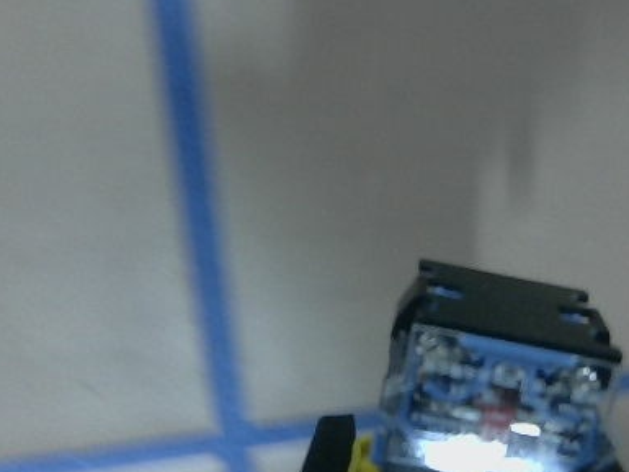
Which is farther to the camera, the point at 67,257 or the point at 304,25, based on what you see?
the point at 67,257

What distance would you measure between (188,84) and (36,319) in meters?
0.08

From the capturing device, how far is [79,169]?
0.20 metres

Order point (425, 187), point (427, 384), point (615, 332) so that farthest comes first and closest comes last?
1. point (615, 332)
2. point (425, 187)
3. point (427, 384)

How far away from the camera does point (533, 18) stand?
7.65 inches

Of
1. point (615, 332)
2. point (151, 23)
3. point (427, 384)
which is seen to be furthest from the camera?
point (615, 332)

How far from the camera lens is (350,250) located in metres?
0.22

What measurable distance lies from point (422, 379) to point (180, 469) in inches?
5.92

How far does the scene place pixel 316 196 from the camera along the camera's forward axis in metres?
0.21

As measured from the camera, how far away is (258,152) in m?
0.20

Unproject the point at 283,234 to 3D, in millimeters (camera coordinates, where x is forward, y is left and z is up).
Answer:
(216, 9, 1)

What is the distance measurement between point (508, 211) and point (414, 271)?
33 mm

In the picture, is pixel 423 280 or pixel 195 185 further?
pixel 195 185

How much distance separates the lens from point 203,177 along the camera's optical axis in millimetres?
207

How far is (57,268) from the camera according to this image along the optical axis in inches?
8.50

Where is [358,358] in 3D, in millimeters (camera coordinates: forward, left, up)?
(235, -14, -37)

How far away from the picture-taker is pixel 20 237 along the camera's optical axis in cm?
21.1

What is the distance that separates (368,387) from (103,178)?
4.00 inches

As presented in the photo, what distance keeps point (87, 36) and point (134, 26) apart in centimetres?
1.2

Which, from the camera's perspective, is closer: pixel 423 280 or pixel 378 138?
pixel 423 280

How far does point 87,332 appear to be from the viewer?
0.737ft

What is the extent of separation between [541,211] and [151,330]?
119mm

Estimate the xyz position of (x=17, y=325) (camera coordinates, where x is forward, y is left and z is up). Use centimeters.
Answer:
(22.2, 8.2, -2.5)
